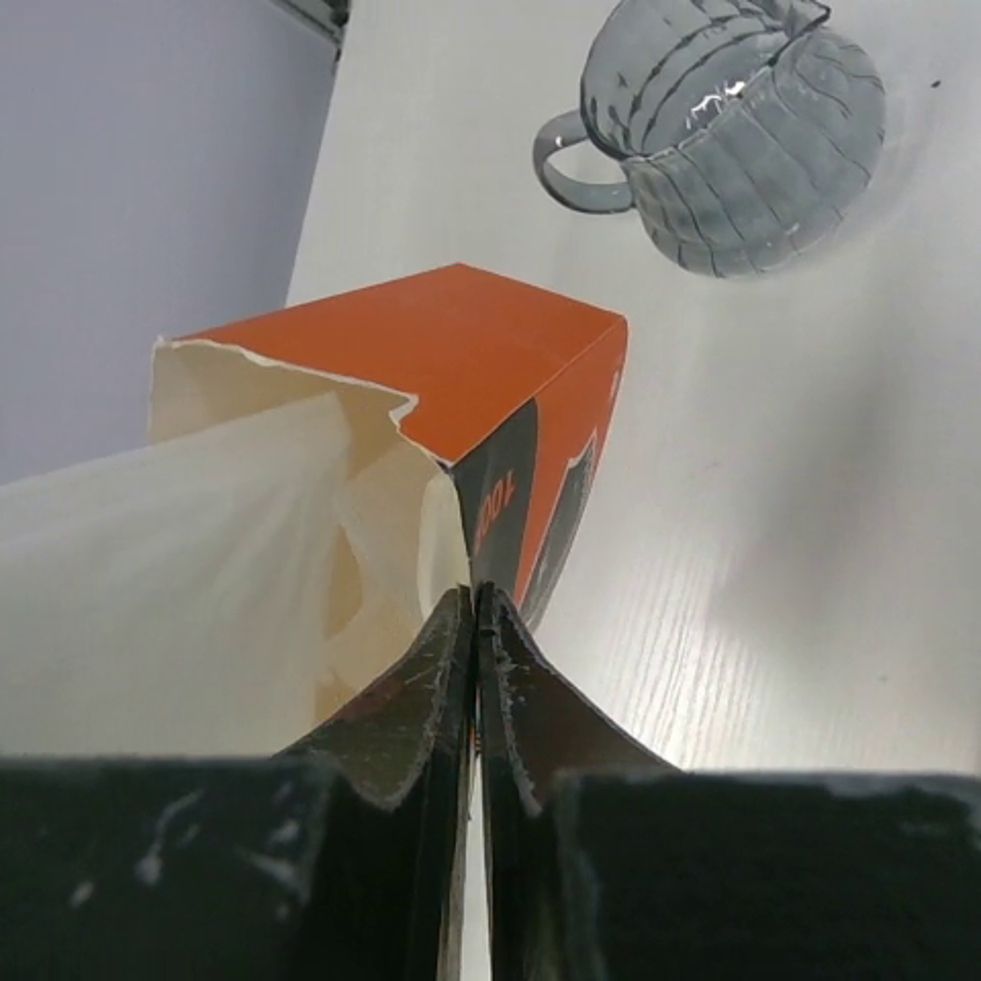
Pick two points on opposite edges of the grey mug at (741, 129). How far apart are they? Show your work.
Real span ≈ 12.2 cm
Endpoints: (590, 51), (862, 193)
Span in the image = √((862 − 590)² + (193 − 51)²) = 307 px
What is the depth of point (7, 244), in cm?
51.6
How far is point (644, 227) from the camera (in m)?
0.367
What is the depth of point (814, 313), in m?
0.338
